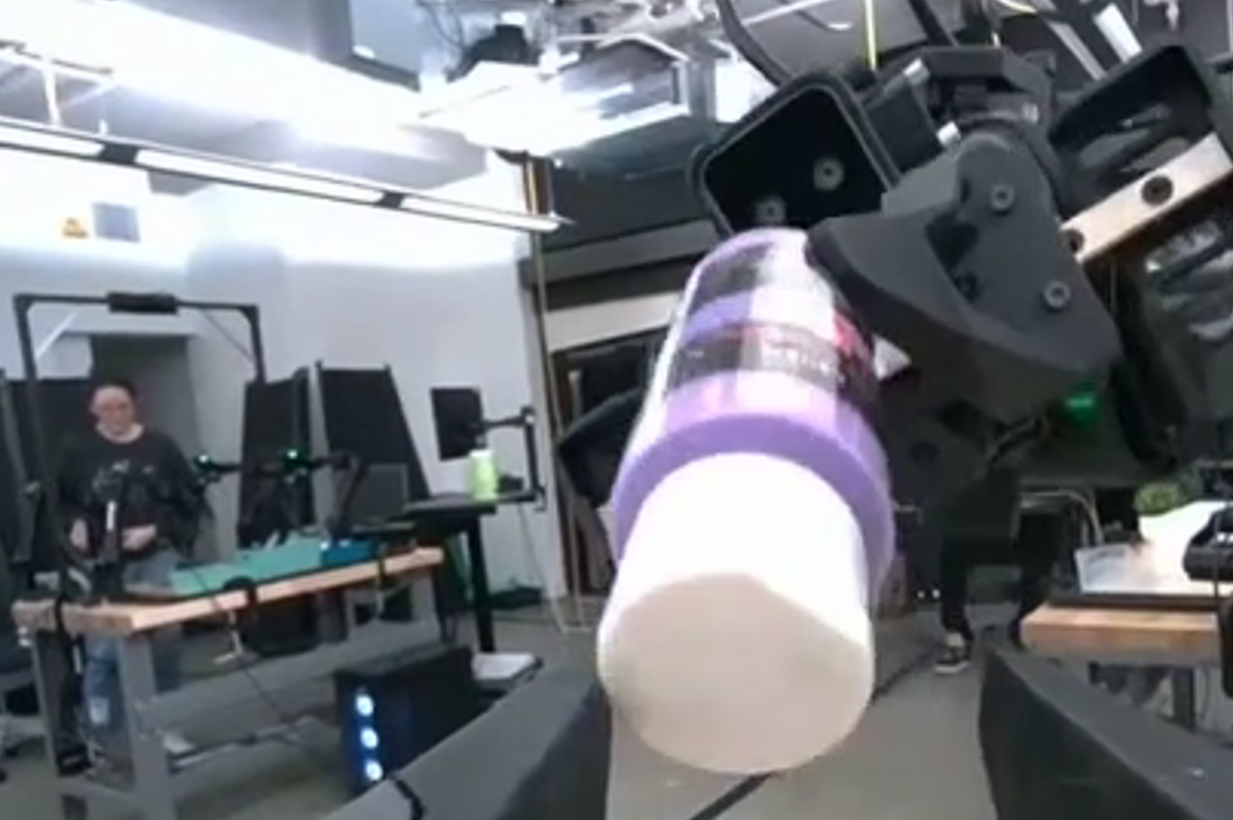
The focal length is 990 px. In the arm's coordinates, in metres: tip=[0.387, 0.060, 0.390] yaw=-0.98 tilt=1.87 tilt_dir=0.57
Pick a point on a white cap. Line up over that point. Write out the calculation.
White cap: at (741, 622)
Spot straight below the gripper: (813, 705)
Offset right in the picture ≈ -0.008 m
Offset up in the picture ≈ -0.019 m, ignoring height (the point only appears above the landing spot because of the viewpoint)
Picture right, in the arm's axes = (cos(yaw), sin(yaw)) = (cos(-0.98), sin(-0.98)) = (0.557, -0.830)
Picture up, in the arm's axes = (-sin(yaw), cos(yaw)) = (0.830, 0.557)
Move = offset right · picture right + offset up · picture up = -0.008 · (0.557, -0.830) + (-0.019) · (0.830, 0.557) = (-0.020, -0.004) m
New position = tip + move = (0.387, 0.060) + (-0.020, -0.004) = (0.367, 0.056) m
Length of the move = √((-0.020)² + (-0.004)²) = 0.02040 m
Lined up to begin with (within 0.02 m)? 0.02040 ≥ 0.02, so no
